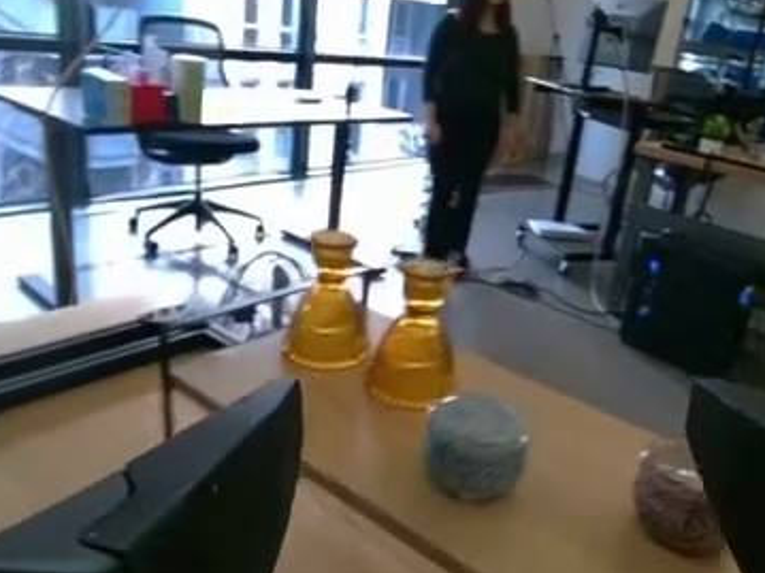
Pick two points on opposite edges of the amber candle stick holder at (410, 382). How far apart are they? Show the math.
Real size ≈ 10.2 cm
Opposite edges: (409, 407), (412, 260)
Size in pixels = √((412 - 409)² + (407 - 260)²) = 147 px
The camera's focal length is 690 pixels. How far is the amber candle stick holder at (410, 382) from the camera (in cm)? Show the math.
Depth = focal length × real size / size in pixels = 690 × 10.2 / 147 = 47.9 cm
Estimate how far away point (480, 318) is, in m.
3.198
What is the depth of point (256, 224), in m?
3.816
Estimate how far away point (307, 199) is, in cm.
437.1
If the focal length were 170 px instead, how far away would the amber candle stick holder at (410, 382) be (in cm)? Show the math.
Depth = focal length × real size / size in pixels = 170 × 10.2 / 147 = 11.8 cm
